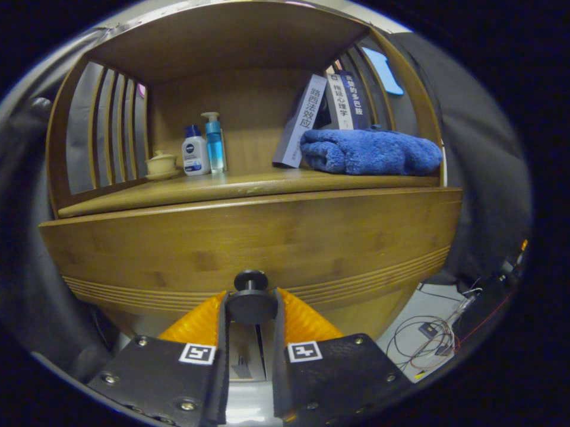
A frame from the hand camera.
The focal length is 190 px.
**Question:** Depth to point (197, 251), please. No need to be exact.
**Answer:** About 15 cm.

**Question:** The folded blue towel at (370, 153) closer than the white lotion bottle at (195, 153)?
**Answer:** Yes.

**Question:** Given 20 cm, is point (168, 177) nearer the camera than that?
**Answer:** No.

**Question:** How far does the camera sit from the small lidded cup at (161, 164)? No need to be exact.
**Answer:** About 37 cm.

**Question:** Nearer to camera: point (351, 264), or point (135, 123)?
**Answer:** Point (351, 264).

**Question:** I'm trying to tell which is farther from the camera, point (246, 93) or point (104, 139).
**Answer:** Point (246, 93).

